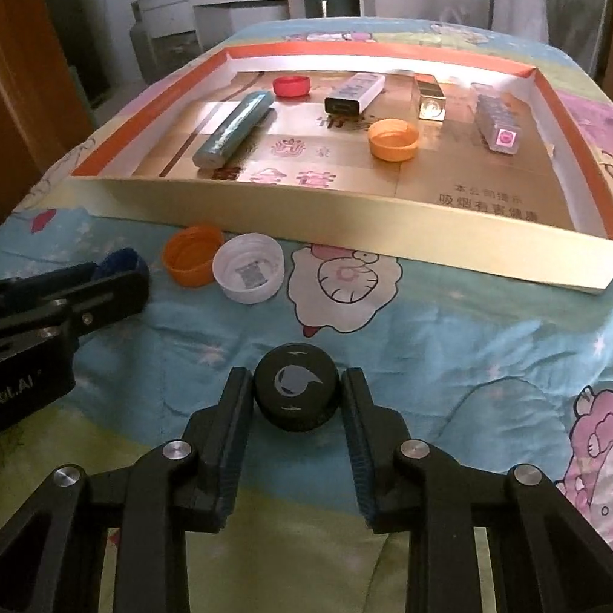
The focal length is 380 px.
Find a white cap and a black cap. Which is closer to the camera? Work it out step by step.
White cap: pixel (247, 264), depth ≈ 16.0 cm
Black cap: pixel (298, 379), depth ≈ 11.8 cm
Compare the depths: 11.8 < 16.0
Closer to the camera: black cap
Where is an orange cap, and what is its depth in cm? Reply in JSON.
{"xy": [190, 251], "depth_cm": 17.0}
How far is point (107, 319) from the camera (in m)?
0.131
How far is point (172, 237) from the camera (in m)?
0.172
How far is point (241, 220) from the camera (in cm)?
17.3
